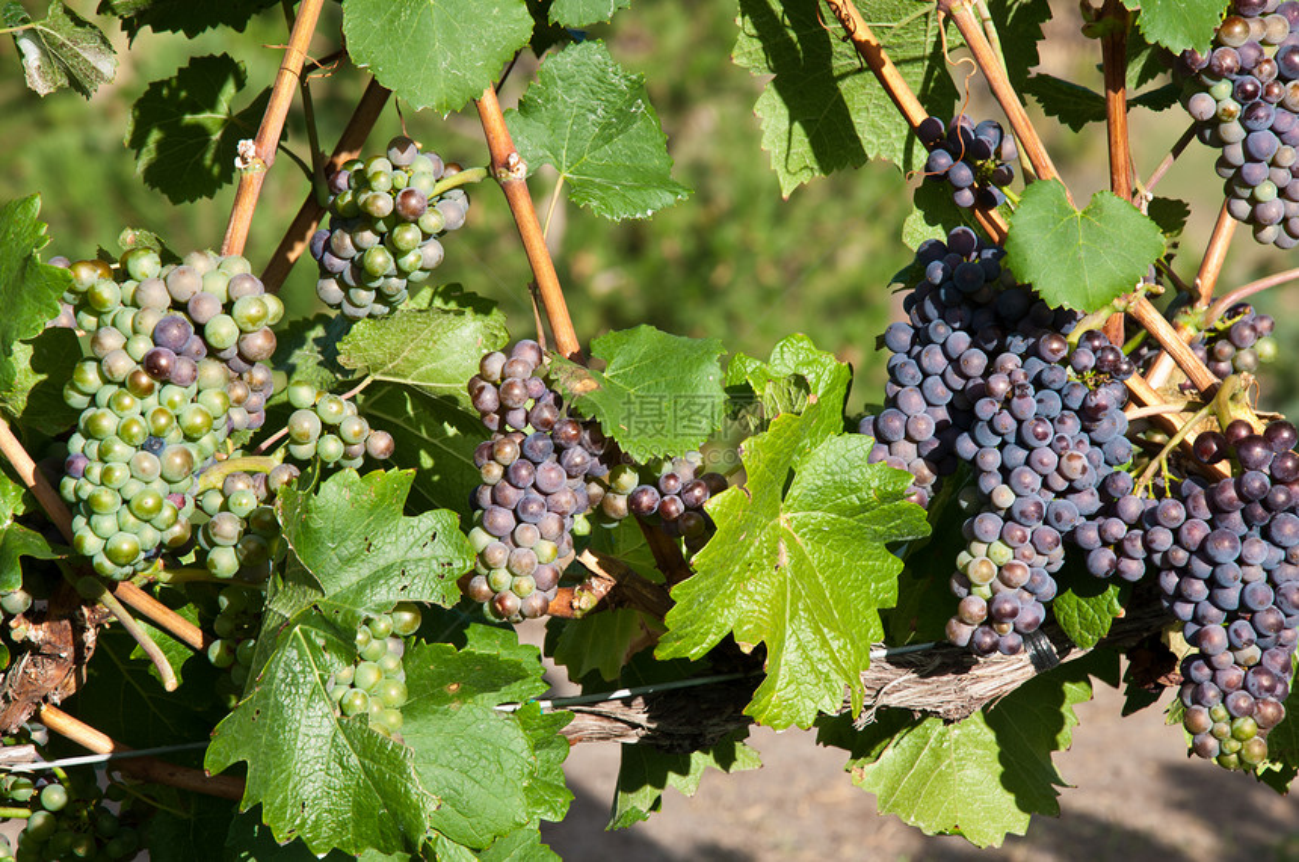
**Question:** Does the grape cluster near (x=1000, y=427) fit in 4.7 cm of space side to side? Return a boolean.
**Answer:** False

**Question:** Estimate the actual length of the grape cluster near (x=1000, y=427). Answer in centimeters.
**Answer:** 18 cm.

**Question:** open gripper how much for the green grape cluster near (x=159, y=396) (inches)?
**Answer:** 3 in.

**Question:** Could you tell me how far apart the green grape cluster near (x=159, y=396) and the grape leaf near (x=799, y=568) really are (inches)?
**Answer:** 11 in.

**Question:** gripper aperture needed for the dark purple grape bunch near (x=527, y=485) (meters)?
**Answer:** 0.05 m.

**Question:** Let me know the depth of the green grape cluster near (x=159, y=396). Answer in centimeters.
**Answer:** 69 cm.

